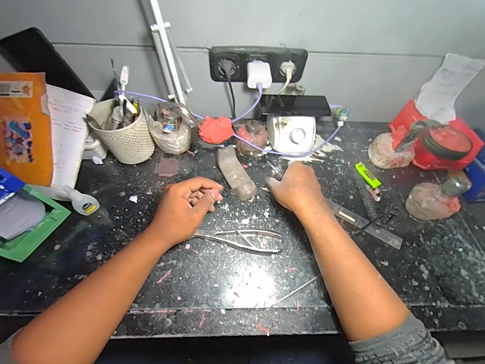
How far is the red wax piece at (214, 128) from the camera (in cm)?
41.8
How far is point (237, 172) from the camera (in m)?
0.451
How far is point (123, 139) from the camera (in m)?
0.423
